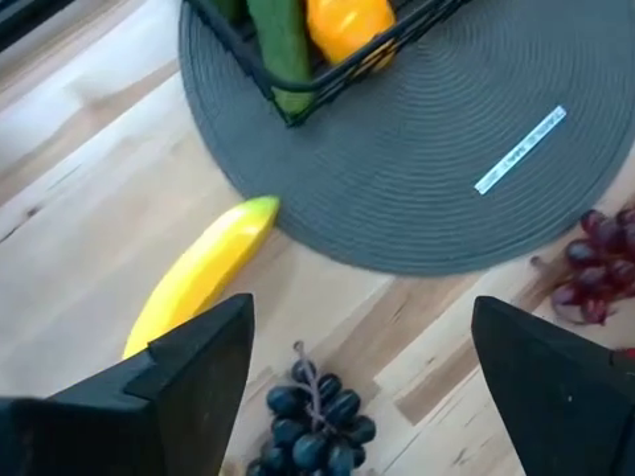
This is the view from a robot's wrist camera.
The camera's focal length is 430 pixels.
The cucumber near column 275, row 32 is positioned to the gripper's left.
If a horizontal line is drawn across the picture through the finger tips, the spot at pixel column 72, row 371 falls below it.
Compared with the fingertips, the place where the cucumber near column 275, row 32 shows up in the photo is higher.
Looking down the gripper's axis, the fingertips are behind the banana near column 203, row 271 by 15.2 centimetres.
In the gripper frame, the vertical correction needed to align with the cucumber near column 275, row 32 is 9.0 centimetres up.
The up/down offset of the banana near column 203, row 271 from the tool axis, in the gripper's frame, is 5.5 centimetres down.
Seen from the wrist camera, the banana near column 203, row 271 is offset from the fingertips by 9.3 centimetres to the left.
